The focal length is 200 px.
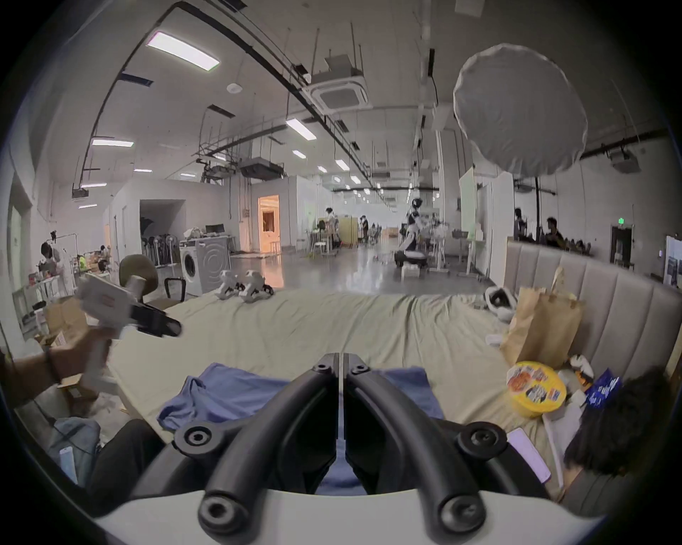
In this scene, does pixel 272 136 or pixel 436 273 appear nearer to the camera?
pixel 436 273

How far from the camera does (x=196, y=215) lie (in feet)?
19.31

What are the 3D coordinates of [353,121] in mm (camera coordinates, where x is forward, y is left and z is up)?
(6226, -458, 5691)

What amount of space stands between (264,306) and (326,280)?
8.379 feet

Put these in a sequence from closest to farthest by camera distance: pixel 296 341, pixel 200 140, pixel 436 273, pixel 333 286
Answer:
pixel 296 341, pixel 333 286, pixel 436 273, pixel 200 140

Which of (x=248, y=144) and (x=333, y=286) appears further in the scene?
(x=248, y=144)

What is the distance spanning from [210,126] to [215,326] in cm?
824.2

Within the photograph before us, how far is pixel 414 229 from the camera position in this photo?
13.773 ft

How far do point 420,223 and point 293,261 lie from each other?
3.45m

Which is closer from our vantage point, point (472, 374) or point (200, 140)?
point (472, 374)

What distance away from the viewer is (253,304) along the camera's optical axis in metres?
1.06

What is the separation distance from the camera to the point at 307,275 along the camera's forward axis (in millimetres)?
3997

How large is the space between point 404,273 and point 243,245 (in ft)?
21.02

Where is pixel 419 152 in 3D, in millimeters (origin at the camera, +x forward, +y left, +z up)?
(6427, -2981, 4567)

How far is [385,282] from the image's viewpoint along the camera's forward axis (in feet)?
10.86

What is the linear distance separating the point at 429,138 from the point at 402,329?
7726 millimetres

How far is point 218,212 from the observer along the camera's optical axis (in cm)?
673.6

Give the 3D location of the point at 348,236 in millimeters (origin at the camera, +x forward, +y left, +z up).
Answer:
(7270, -275, 1345)

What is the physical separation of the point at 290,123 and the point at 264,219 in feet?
14.61

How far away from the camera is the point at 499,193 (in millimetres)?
2325

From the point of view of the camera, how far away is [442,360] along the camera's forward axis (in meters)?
0.54

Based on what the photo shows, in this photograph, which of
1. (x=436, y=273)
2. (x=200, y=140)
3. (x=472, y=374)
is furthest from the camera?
(x=200, y=140)

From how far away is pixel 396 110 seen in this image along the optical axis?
205.88 inches
